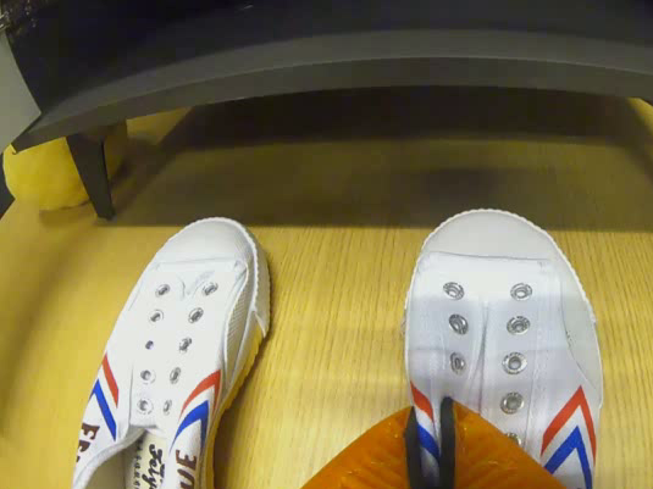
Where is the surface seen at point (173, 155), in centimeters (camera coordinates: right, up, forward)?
(-14.7, 9.1, 33.8)

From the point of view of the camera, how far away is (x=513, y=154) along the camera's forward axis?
0.242 meters

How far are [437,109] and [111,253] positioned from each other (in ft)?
0.953

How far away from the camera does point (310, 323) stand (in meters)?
0.194

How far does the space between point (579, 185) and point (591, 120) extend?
102mm

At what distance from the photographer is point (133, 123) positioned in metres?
0.420

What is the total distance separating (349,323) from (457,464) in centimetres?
10.5

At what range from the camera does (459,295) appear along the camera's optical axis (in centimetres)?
14.2

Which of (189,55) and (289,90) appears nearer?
(289,90)

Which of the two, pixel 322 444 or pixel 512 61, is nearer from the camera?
pixel 512 61

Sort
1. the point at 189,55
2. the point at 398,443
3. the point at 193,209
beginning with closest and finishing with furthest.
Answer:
the point at 398,443, the point at 189,55, the point at 193,209

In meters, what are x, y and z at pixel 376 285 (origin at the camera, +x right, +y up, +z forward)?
(0.025, -0.024, 0.200)

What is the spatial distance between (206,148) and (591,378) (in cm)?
33.7

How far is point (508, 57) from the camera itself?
11.2cm

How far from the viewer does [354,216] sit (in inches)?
9.27

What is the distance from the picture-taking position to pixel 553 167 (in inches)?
8.88

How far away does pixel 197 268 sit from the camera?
0.193 metres
